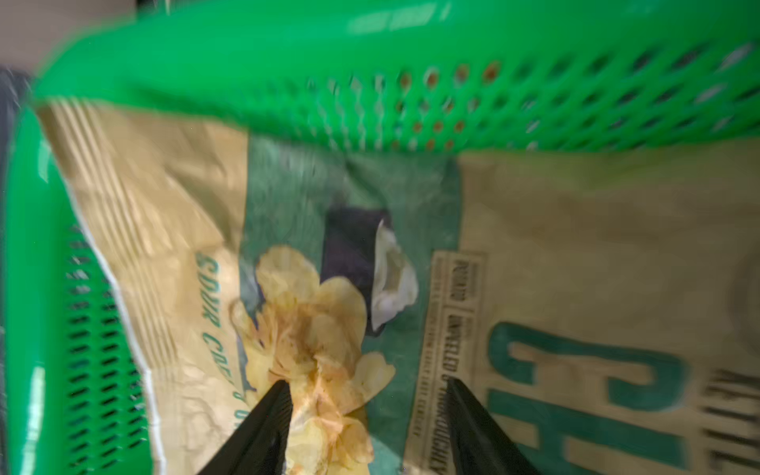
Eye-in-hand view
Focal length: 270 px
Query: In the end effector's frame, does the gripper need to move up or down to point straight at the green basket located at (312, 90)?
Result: It's up.
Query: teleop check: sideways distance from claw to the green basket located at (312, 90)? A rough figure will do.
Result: Something like 2 centimeters left.
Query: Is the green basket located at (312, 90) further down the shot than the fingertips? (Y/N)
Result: N.
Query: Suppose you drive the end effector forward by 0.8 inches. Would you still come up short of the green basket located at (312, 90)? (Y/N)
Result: Y.
